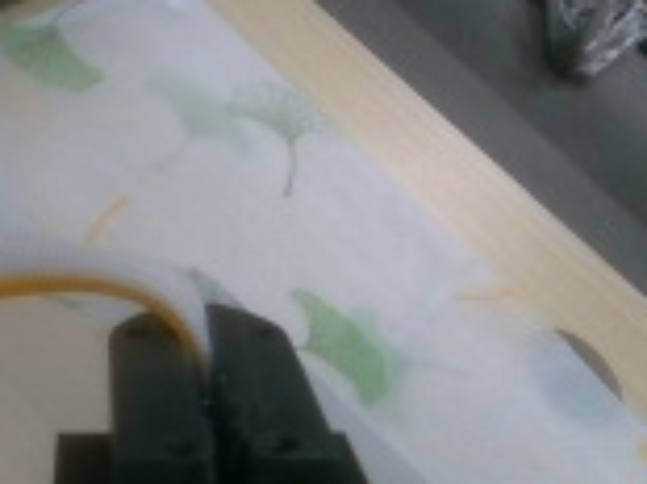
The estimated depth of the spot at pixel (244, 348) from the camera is 10.3 centimeters.
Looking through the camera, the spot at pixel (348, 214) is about 41.4 centimeters away.
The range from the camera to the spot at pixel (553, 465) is 38.7 centimeters.
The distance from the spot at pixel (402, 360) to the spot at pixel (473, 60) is 161.7 centimeters.
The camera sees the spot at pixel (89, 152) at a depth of 35.8 centimeters.
